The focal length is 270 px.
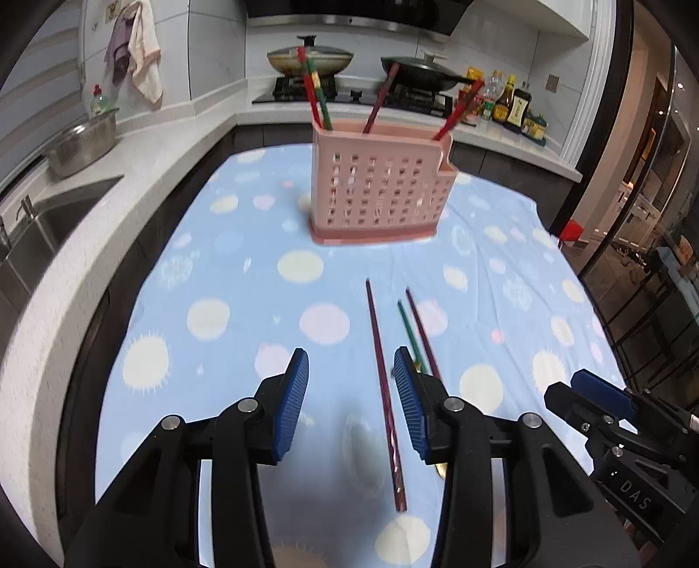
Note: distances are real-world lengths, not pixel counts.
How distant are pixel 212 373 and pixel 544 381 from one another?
35.3cm

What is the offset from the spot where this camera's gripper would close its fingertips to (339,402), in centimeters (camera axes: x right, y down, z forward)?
(-0.9, 6.6, 8.2)

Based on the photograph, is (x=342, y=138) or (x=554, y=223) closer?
(x=342, y=138)

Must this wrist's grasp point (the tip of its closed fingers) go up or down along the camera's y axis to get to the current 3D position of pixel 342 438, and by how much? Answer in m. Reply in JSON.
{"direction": "down", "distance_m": 0.091}

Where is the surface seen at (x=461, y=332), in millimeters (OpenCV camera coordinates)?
(122, 54, 273)

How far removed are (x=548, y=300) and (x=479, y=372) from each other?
19.6 cm

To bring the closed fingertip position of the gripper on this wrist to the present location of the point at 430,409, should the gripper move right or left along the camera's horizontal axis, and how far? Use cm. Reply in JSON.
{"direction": "right", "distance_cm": 2.6}

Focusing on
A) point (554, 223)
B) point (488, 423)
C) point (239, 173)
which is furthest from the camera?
point (554, 223)

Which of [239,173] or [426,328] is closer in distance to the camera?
[426,328]

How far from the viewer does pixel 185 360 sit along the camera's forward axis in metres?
0.21

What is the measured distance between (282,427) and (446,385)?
0.20 meters

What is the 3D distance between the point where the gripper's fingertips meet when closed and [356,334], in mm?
130

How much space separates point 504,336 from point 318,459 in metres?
0.24

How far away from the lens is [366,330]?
263 millimetres

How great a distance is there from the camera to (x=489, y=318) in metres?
0.29

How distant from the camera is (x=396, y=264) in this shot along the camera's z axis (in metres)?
0.33

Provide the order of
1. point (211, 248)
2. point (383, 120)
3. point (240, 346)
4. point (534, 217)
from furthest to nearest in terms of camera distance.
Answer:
point (383, 120) > point (534, 217) > point (211, 248) > point (240, 346)

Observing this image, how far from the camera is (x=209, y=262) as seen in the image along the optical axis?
29.6 cm

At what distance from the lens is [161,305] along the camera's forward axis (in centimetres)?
24.9

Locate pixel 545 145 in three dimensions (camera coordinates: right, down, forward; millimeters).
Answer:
(943, -665, 915)

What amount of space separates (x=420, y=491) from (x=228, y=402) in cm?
17.7

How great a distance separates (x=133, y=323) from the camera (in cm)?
22.7

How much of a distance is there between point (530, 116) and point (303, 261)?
4.317ft

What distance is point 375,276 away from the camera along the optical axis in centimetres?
31.3

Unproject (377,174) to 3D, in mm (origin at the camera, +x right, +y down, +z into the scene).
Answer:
(30, -119, 279)

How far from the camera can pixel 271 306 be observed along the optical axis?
269 mm

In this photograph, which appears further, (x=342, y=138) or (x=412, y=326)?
(x=412, y=326)
